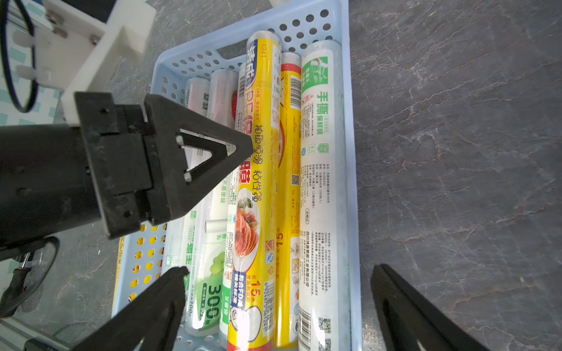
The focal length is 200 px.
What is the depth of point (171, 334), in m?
0.09
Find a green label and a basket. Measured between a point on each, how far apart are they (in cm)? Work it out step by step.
Green label: pixel (315, 70), depth ≈ 21.2 cm
Basket: pixel (307, 21), depth ≈ 21.0 cm
Difference in the image plane ≈ 4.8 cm
Depth difference = 21.2 - 21.0 = 0.2 cm
Distance = √(difference in the image plane² + depth difference²) = √(4.8² + 0.2²) = 4.8 cm
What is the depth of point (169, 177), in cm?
11.4
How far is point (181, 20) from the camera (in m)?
0.42
